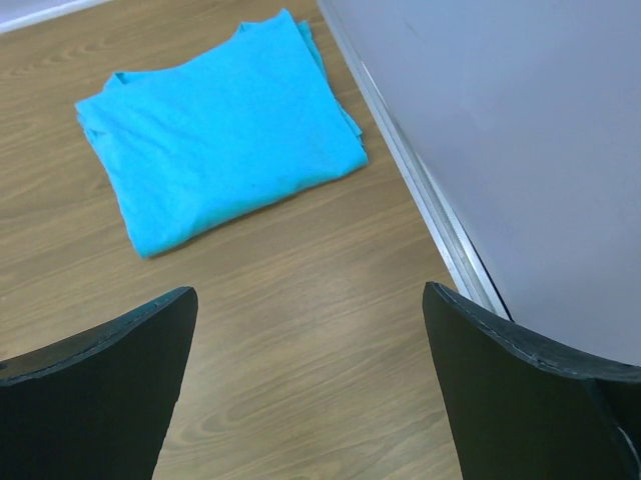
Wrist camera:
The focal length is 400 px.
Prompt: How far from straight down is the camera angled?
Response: 16 deg

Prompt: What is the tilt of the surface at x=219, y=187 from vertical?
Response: 88 deg

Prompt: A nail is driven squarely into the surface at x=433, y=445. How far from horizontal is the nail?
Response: 90 deg

